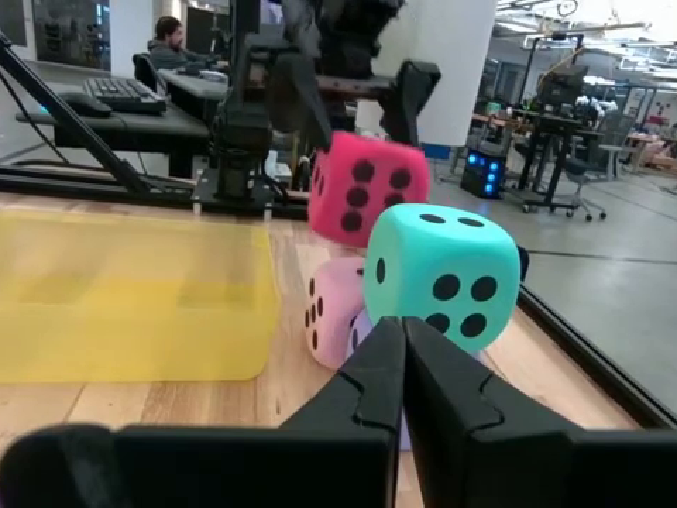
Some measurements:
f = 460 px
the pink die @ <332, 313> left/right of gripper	Left
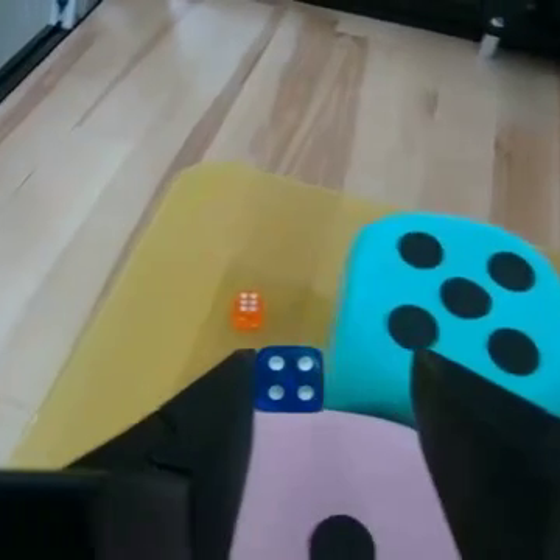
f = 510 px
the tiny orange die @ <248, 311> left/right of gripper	Left
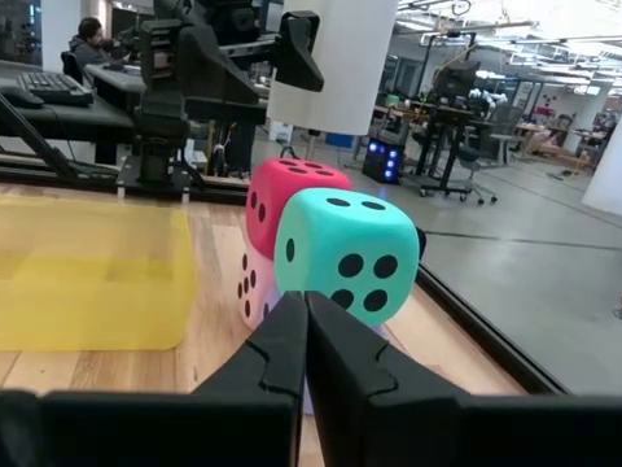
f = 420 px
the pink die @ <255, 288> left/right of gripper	Left
